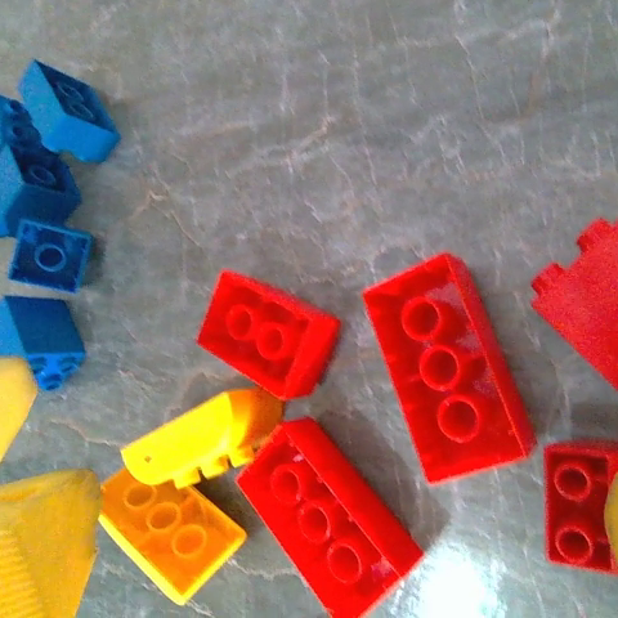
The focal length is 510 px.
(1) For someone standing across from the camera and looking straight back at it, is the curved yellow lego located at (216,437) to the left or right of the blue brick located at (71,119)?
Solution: left
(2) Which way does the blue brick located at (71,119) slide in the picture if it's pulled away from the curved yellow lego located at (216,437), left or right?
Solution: left
